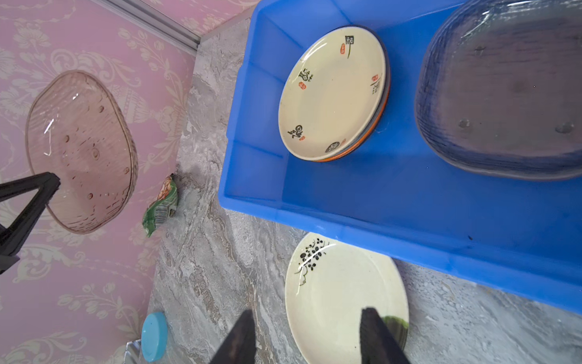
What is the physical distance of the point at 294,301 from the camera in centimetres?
33.4

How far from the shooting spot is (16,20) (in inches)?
20.16

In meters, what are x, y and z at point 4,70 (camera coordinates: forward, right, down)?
(0.506, -0.515, -0.189)

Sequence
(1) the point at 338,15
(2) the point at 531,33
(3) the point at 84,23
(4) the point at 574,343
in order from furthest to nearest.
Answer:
(3) the point at 84,23
(1) the point at 338,15
(2) the point at 531,33
(4) the point at 574,343

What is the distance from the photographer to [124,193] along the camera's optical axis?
280mm

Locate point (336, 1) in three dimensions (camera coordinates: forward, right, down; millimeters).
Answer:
(283, 51, -185)

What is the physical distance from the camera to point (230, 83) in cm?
54.0

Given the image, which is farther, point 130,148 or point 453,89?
point 130,148

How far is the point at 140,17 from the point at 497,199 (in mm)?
772

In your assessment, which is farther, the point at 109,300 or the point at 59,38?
the point at 109,300

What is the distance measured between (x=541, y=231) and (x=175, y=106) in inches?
29.95

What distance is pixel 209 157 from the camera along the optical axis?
55.1cm

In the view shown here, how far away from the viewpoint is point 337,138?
0.291 metres

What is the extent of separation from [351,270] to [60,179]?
0.340 metres

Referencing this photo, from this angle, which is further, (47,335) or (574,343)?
(47,335)

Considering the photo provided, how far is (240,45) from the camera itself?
21.14 inches

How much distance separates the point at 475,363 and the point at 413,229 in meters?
0.107

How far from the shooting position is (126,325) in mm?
677

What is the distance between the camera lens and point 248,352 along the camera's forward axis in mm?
85

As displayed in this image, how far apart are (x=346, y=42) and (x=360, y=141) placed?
0.396ft

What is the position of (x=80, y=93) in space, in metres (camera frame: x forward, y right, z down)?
(0.274, -0.208, -0.083)

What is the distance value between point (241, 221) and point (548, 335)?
1.235 ft

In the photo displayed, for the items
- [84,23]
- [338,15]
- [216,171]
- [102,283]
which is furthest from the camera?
[102,283]
